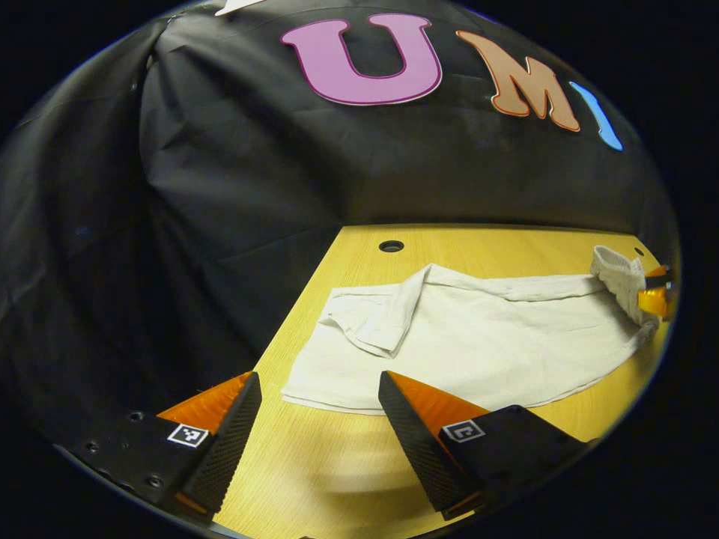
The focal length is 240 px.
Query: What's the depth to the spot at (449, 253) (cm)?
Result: 46.1 cm.
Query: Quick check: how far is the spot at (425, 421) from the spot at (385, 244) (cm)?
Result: 47.2 cm.
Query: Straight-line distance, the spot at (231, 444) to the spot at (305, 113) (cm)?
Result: 54.6 cm.
